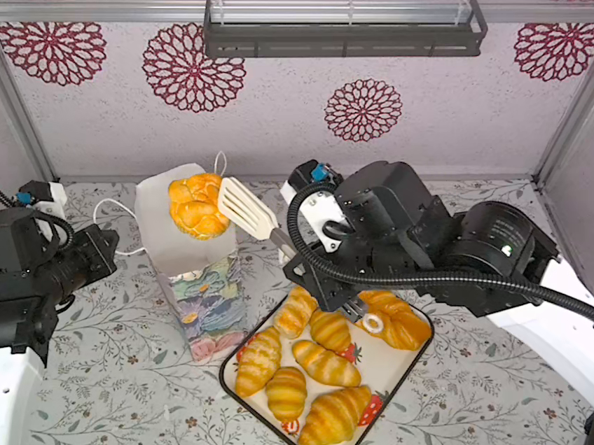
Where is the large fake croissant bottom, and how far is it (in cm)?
(333, 418), 83.0 cm
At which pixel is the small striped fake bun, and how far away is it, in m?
(286, 385), 0.873 m
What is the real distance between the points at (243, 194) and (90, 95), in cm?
64.1
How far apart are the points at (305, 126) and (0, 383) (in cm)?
86.4
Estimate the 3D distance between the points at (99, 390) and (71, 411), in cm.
5.3
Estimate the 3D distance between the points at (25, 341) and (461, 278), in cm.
39.3
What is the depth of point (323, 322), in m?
0.95
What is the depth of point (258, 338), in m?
0.95
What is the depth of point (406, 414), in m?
0.89
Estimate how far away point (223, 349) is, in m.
0.96
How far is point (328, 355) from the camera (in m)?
0.92
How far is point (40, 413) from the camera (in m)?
0.89
